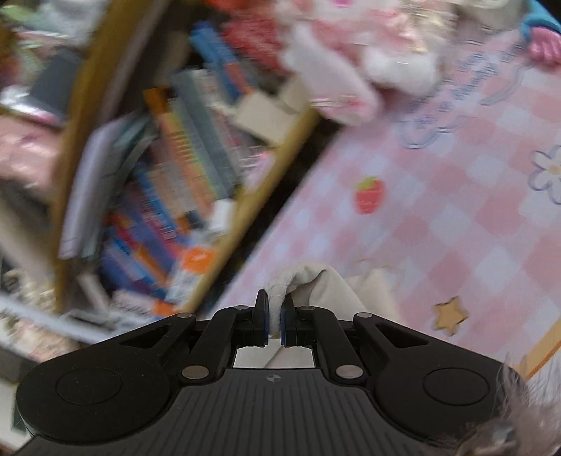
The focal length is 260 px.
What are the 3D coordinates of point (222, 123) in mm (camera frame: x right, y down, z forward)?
(-72, -159, 352)

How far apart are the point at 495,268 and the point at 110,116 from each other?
1.623 ft

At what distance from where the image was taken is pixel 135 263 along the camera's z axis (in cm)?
46.7

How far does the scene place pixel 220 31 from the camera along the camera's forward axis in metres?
0.266

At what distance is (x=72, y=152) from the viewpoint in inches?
10.42

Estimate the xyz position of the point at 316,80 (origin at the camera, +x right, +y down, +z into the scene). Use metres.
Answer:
(0.044, -0.153, 0.228)

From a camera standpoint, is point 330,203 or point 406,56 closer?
point 406,56

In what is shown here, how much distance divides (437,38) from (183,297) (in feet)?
1.775

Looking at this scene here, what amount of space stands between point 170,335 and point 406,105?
275mm

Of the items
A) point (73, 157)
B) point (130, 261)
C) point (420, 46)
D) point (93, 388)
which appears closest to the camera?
point (93, 388)

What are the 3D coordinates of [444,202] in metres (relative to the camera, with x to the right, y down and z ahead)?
(0.130, -0.023, 0.165)

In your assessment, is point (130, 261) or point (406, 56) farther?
point (130, 261)

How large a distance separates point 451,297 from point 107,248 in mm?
530

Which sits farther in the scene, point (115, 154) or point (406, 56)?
point (115, 154)

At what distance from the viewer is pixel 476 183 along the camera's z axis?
14.3 cm

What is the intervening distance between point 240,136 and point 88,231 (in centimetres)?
28.8

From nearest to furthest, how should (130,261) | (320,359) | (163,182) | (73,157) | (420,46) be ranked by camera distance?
(320,359) → (420,46) → (73,157) → (163,182) → (130,261)

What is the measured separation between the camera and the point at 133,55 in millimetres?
282

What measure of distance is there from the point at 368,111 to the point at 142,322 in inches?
20.71

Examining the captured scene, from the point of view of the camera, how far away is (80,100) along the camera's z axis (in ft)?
0.716

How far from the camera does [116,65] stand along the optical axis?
10.47 inches

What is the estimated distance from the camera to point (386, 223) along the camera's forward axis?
209 mm

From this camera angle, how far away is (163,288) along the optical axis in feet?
1.693
